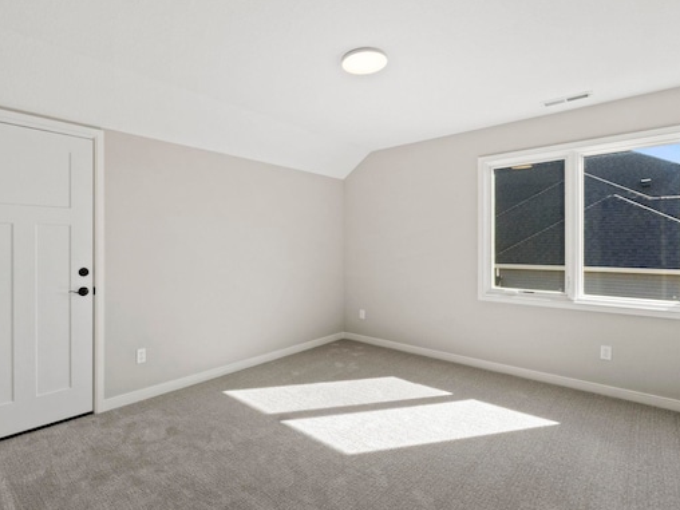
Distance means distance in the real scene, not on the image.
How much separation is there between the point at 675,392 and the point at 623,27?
2775mm

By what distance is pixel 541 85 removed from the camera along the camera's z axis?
310 centimetres

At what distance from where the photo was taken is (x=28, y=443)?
248 cm

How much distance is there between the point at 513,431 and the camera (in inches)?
114

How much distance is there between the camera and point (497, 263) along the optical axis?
428cm

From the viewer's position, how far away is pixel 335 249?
5.32 metres

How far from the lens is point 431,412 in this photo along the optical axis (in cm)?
316

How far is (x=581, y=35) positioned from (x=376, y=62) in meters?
1.21

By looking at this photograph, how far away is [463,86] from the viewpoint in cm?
310

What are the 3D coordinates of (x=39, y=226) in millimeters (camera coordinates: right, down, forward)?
(-2168, -203, 2654)

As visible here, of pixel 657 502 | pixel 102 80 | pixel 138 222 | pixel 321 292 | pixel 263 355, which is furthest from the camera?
pixel 321 292

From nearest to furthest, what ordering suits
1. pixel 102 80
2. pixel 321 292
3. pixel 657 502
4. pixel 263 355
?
pixel 657 502 → pixel 102 80 → pixel 263 355 → pixel 321 292

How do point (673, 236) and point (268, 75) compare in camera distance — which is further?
point (673, 236)

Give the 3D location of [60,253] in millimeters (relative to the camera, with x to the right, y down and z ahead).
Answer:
(-2090, -11, 2770)

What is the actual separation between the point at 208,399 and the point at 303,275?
196 cm

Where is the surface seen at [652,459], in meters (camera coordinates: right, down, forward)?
(1.91, 1.26, 2.56)

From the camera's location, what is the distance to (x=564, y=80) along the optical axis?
3.03 metres

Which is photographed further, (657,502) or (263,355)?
(263,355)

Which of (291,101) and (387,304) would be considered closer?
(291,101)

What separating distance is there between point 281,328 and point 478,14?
3.57 metres

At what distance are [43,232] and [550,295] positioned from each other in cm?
438

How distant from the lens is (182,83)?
2910 mm

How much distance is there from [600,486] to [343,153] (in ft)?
12.9
